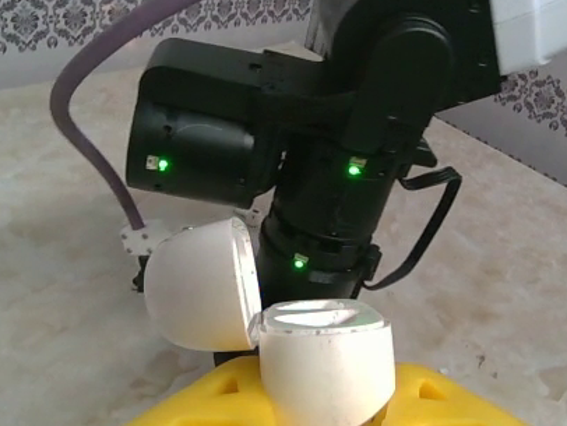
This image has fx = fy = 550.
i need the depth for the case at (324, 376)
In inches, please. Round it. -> 3 inches
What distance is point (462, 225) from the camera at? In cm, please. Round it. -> 59 centimetres
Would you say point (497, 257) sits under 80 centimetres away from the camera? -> yep
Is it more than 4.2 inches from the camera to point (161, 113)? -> yep
